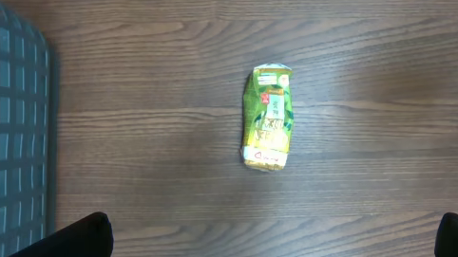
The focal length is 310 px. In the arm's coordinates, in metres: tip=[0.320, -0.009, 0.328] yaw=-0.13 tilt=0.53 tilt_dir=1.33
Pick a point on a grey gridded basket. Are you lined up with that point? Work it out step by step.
Grey gridded basket: pixel (1, 120)
Going straight down, the gripper lands at: (251, 164)
Gap right in the image: about -0.259 m
Gap up in the image: about 0.049 m
Image right, in the arm's axes = (cos(yaw), sin(yaw)) = (cos(-0.13), sin(-0.13)) = (0.992, -0.130)
Image up, in the arm's axes = (-sin(yaw), cos(yaw)) = (0.130, 0.992)
Move = gap right * image right + gap up * image up = -0.259 * (0.992, -0.130) + 0.049 * (0.130, 0.992) = (-0.251, 0.082) m
Target = tip + move = (0.320, -0.009) + (-0.251, 0.082) = (0.069, 0.073) m
Distance to move = sqrt((-0.251)^2 + 0.082^2) = 0.264 m
Lined up (within 0.02 m)? 0.264 >= 0.02, so no
